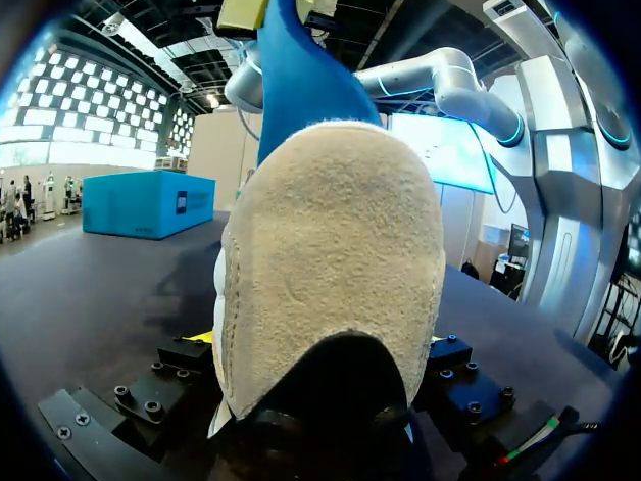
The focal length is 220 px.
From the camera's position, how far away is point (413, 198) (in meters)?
0.06

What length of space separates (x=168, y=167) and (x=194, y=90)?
3081 millimetres

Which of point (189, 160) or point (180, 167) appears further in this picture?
point (180, 167)

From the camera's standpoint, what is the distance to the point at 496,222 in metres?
2.16

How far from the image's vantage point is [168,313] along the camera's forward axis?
0.15 metres

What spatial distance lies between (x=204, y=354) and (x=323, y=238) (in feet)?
0.23

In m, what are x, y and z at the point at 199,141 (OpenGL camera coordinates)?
(-1.515, 1.259, -2.207)

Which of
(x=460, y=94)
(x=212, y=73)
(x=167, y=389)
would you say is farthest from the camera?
(x=212, y=73)

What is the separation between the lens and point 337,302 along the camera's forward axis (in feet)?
0.19

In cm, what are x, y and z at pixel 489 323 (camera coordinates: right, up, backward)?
(20.3, -9.7, -18.5)

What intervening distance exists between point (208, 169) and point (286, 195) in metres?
2.73

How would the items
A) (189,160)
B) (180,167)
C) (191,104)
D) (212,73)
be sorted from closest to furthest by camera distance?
(189,160), (180,167), (212,73), (191,104)

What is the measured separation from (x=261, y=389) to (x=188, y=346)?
45 millimetres

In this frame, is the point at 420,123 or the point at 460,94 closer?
the point at 460,94

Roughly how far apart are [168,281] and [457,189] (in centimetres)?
274.0

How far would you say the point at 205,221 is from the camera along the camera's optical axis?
62.0 cm

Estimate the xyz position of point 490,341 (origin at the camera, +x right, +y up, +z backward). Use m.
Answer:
(0.172, -0.100, -0.149)

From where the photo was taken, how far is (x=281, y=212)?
6.1 cm

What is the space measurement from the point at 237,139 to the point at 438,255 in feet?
8.77

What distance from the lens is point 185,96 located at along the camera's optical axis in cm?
434.9

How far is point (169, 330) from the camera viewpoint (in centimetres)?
12.7

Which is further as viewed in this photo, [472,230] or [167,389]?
[472,230]

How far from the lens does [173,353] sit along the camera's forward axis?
64 mm
